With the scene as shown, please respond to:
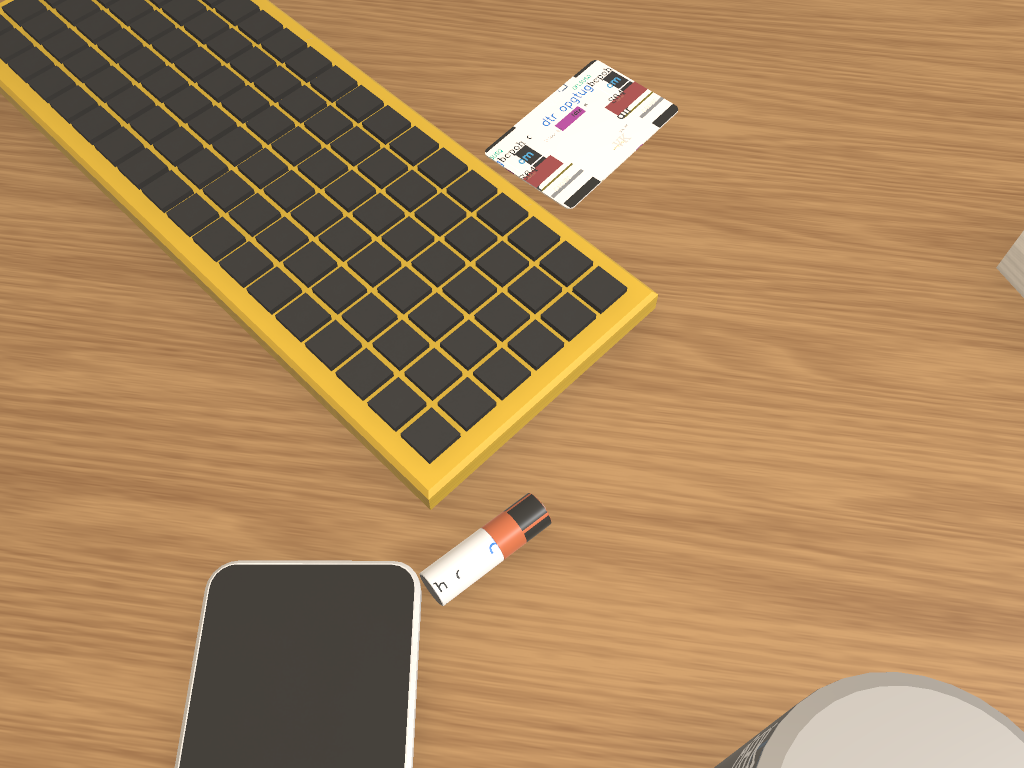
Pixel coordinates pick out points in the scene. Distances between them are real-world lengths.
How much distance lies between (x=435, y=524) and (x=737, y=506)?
0.376 ft

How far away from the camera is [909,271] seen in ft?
1.345

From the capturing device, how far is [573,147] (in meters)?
0.446

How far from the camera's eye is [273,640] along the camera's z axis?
320mm

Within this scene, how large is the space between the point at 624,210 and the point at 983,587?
0.214 m

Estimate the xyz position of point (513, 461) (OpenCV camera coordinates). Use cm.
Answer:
(0.1, 3.0, 36.4)

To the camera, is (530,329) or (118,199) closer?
(530,329)

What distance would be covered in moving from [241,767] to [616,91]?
344 mm

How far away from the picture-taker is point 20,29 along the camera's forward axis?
0.467 m

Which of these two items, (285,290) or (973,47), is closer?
(285,290)

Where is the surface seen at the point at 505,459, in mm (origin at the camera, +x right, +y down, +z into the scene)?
(-3, 29, 364)

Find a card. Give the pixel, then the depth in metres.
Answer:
[581, 133], 0.450 metres

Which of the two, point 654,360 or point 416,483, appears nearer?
point 416,483

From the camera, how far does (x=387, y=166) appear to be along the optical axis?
16.45 inches

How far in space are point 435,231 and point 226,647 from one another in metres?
0.187

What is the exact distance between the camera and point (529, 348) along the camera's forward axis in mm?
370

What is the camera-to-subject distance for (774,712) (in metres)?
0.317

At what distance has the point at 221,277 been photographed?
1.281ft
